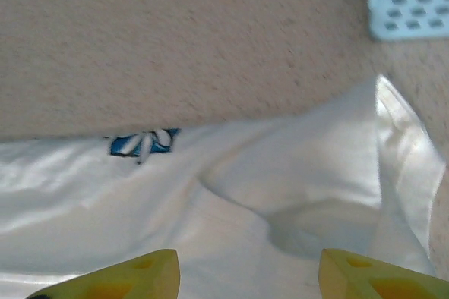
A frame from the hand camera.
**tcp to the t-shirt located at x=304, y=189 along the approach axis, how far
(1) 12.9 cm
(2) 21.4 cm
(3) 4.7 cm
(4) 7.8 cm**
(1) 12.9 cm

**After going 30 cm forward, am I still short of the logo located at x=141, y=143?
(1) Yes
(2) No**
(2) No

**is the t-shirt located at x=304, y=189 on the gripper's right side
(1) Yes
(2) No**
(1) Yes

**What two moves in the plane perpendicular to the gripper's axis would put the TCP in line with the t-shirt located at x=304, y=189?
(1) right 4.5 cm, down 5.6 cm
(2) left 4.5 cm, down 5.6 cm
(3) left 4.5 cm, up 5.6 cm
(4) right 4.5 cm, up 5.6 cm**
(1) right 4.5 cm, down 5.6 cm

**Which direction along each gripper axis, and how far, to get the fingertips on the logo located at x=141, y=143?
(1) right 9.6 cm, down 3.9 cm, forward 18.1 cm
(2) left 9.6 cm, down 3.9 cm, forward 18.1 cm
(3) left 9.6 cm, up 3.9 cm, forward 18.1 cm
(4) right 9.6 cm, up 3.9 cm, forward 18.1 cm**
(2) left 9.6 cm, down 3.9 cm, forward 18.1 cm

